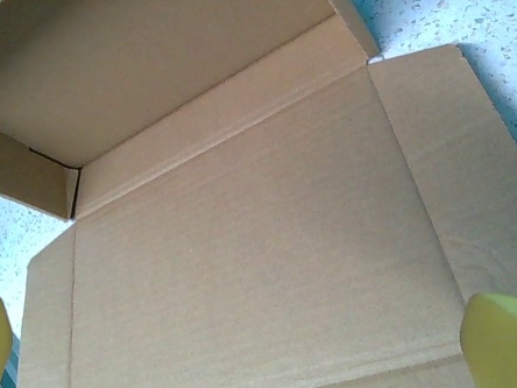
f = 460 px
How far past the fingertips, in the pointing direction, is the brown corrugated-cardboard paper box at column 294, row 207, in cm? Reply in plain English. Only counting the approach direction, the brown corrugated-cardboard paper box at column 294, row 207 is forward of the fingertip plane by 15.5 cm.
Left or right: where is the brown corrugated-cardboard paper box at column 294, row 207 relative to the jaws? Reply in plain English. Relative to the end effector, the brown corrugated-cardboard paper box at column 294, row 207 falls on the right.
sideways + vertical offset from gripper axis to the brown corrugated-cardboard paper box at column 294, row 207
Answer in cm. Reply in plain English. The sideways and vertical offset from the gripper's axis to the brown corrugated-cardboard paper box at column 294, row 207 is 3.6 cm right and 7.6 cm down.
